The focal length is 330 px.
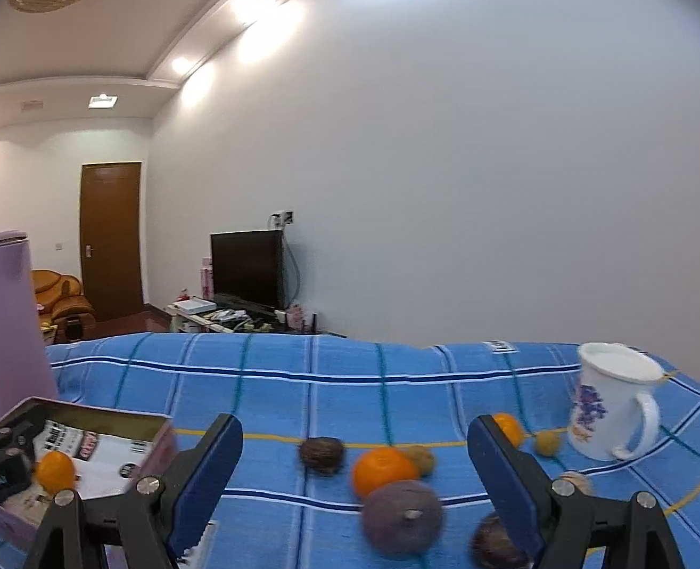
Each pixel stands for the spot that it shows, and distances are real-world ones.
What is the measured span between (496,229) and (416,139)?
0.526 m

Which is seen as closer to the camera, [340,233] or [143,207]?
[340,233]

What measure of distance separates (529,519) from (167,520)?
9.0 centimetres

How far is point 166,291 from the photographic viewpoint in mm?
3278

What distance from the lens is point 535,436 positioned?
0.897ft

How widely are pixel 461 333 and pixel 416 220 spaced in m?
0.506

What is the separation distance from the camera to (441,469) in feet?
0.776

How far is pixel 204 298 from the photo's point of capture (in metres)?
2.416

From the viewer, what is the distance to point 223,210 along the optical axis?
2.329 m

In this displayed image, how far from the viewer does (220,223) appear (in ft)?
7.786

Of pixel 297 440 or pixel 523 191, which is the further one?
pixel 523 191

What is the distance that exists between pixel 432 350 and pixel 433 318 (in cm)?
101.2

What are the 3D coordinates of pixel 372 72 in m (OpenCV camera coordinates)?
(0.107, -1.092, 1.414)

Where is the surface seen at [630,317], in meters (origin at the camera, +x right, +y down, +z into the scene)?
(0.977, 0.071, 0.829)

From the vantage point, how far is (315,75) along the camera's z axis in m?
1.649

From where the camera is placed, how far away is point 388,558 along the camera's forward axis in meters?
0.146

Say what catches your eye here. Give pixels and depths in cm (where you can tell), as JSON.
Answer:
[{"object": "purple fruit", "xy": [402, 518], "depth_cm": 14.1}, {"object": "small yellowish fruit", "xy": [547, 443], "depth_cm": 23.8}, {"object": "white printed mug", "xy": [611, 407], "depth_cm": 20.9}, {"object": "dark brown fruit", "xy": [322, 455], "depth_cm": 22.7}, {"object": "tray", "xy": [100, 421], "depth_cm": 22.1}, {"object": "small orange", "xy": [508, 427]}]
